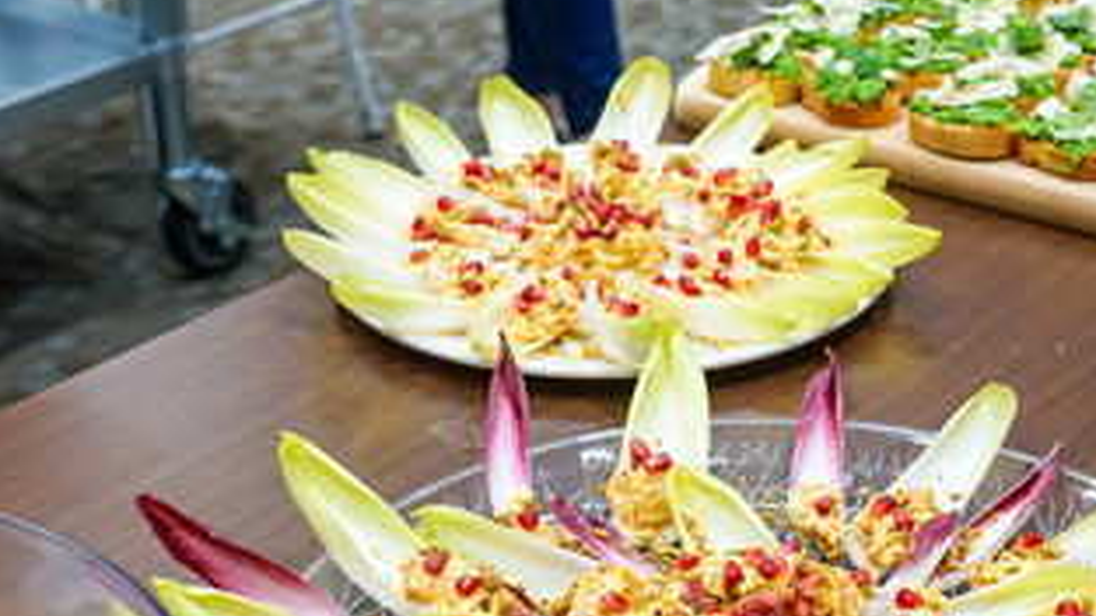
approx. length of the second endive platter at 600,236 (feet) = 1
estimated depth of the second endive platter at 600,236 (feet) = 5
